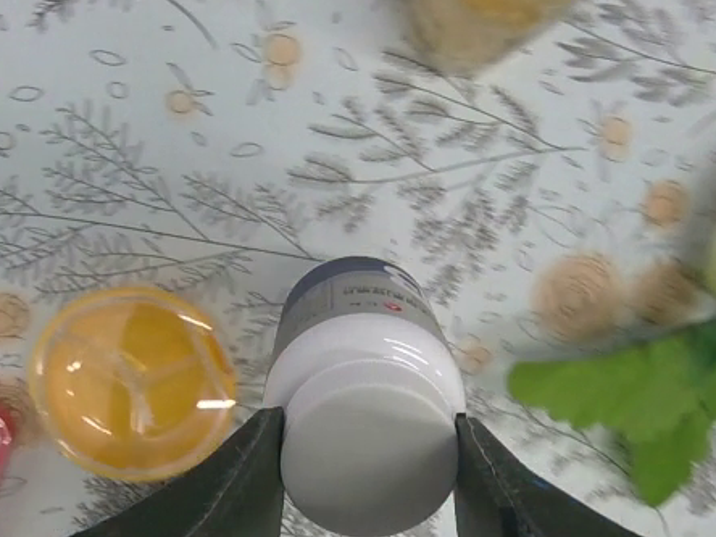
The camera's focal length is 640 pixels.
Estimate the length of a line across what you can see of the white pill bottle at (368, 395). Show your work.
Actual size ≈ 4.2 cm
Edges: (285, 415), (460, 374)
Size in pixels = √((460 - 285)² + (415 - 374)²) = 180 px
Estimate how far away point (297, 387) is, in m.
0.140
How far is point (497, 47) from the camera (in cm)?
20.5
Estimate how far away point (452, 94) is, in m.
0.248
